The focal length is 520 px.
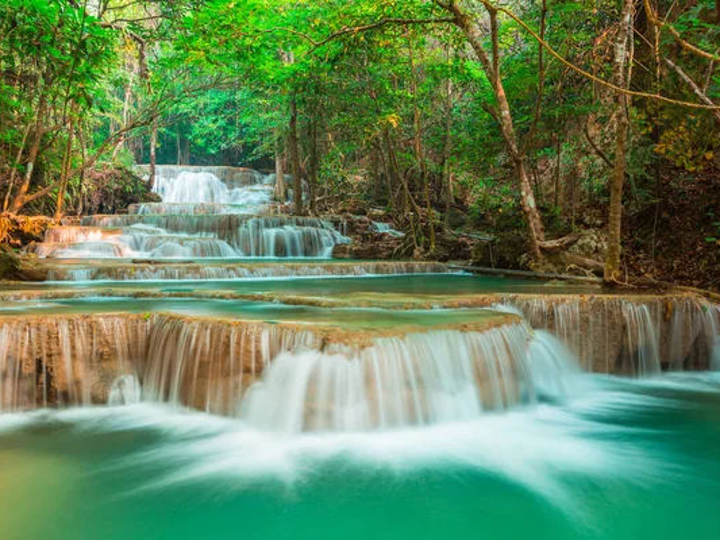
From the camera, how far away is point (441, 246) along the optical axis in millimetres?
15444

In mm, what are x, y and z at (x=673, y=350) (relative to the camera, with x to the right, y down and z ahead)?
(4069, 1043, 6835)

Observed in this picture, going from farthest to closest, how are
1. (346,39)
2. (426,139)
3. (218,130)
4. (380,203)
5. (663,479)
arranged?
1. (218,130)
2. (380,203)
3. (426,139)
4. (346,39)
5. (663,479)

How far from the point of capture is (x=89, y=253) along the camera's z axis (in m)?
12.5

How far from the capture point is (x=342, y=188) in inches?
916

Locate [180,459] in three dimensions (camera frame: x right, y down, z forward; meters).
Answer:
(-1.40, 1.48, 4.08)

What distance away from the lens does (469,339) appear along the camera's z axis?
4.87 metres

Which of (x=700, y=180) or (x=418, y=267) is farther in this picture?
(x=418, y=267)

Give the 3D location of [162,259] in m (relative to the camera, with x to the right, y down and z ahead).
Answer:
(-4.64, -0.24, 12.28)

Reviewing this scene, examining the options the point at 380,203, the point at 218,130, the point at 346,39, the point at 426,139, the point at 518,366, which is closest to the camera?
the point at 518,366

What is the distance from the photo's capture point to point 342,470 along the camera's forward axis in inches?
151

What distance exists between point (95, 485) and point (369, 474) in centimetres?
192

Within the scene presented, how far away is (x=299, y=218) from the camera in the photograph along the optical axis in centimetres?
1676

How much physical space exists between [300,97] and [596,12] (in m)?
8.22

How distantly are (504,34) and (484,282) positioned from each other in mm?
7100

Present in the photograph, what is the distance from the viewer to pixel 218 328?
474cm

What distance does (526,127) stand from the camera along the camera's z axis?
13.4 metres

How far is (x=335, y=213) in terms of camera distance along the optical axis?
19.9 metres

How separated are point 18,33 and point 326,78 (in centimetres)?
772

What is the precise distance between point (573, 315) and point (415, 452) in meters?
3.36

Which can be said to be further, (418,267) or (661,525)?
(418,267)

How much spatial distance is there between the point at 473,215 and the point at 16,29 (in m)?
13.1
